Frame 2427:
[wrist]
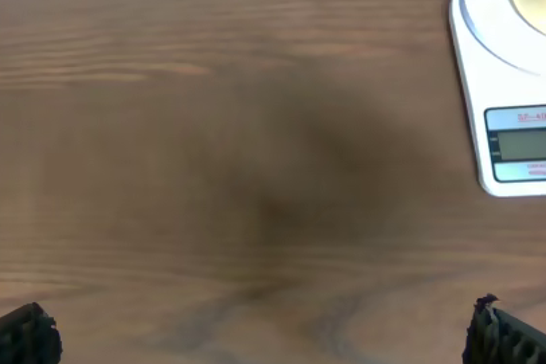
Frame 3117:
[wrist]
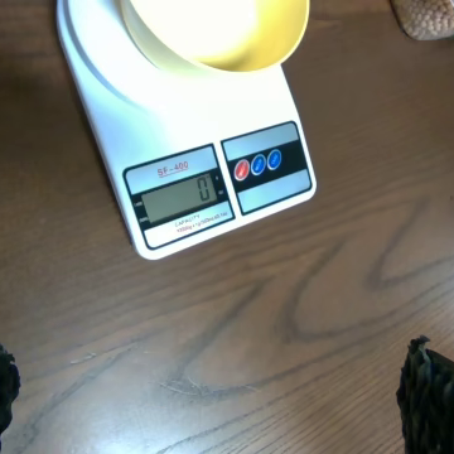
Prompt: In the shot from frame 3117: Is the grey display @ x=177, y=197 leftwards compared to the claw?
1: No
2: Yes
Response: 2

